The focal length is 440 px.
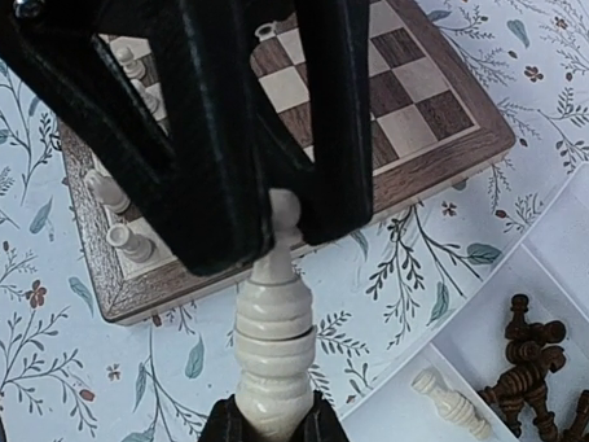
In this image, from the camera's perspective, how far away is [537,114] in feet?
0.975

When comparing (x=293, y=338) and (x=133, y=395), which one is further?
(x=133, y=395)

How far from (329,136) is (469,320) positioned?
0.215m

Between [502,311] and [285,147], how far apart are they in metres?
0.221

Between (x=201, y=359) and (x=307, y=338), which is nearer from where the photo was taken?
(x=307, y=338)

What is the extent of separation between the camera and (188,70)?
54mm

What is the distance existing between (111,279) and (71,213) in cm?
7.6

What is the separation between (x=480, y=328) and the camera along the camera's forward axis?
0.251 meters

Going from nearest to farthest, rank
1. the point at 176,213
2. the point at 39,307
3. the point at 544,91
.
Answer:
the point at 176,213
the point at 39,307
the point at 544,91

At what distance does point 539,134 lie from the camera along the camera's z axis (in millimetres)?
292

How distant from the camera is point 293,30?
29.6cm

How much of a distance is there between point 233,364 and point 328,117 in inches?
8.17

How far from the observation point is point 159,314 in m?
0.264

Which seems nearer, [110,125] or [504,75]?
[110,125]

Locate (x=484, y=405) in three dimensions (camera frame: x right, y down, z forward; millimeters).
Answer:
(104, 100, 212)

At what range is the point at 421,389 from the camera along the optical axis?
0.232 m

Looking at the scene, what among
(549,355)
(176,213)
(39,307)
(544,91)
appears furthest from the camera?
(544,91)

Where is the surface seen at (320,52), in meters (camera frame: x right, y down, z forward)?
(0.005, -0.031, 0.078)

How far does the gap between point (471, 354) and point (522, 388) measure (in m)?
0.039

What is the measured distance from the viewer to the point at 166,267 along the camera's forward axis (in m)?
0.248

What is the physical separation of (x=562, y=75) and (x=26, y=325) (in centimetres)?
45.4

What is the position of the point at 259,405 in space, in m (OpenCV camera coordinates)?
(-0.006, 0.036, 0.082)

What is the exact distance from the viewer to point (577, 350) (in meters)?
0.242
